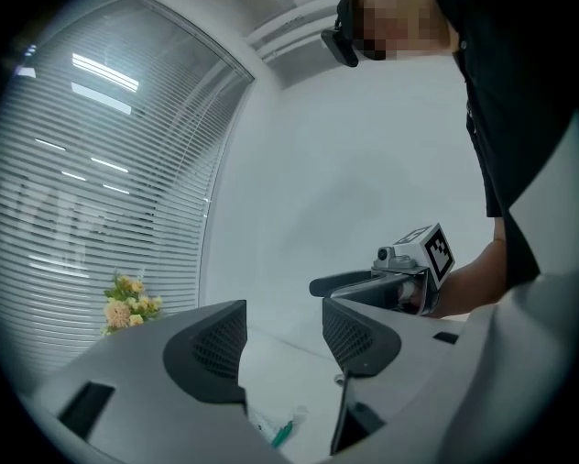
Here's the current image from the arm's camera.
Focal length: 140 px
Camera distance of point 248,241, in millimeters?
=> 700 mm
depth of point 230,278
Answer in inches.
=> 23.6 in
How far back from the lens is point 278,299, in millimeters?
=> 648 mm
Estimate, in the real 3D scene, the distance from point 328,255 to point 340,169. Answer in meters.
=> 0.402 m
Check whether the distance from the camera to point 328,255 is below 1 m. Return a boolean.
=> true
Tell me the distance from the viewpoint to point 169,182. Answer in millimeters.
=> 395 mm
